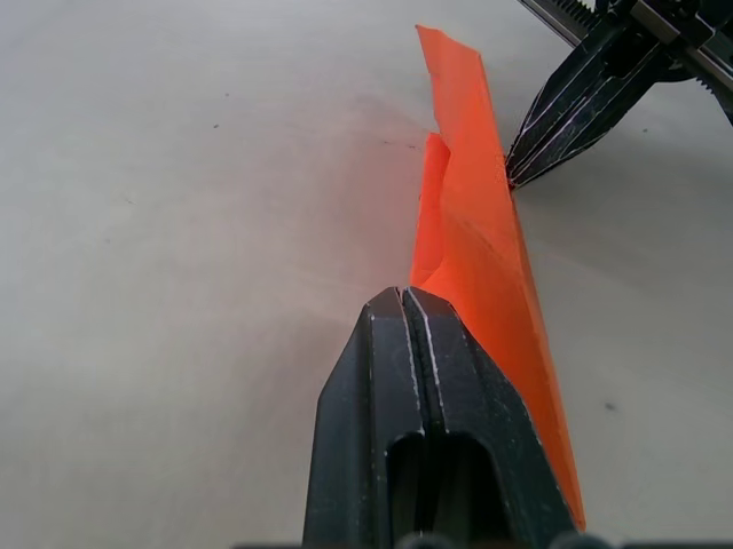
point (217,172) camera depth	15 cm
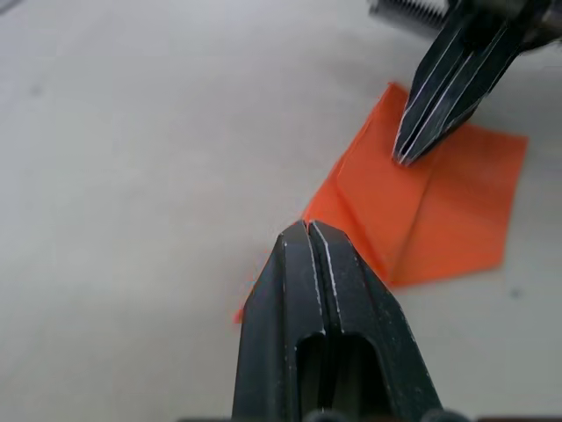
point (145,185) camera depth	13 cm
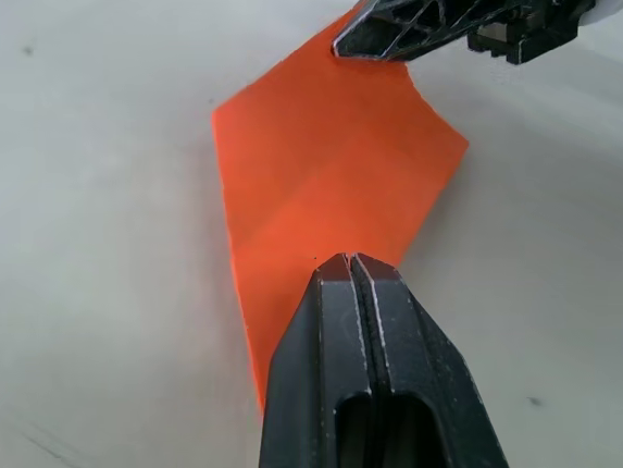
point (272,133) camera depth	13 cm
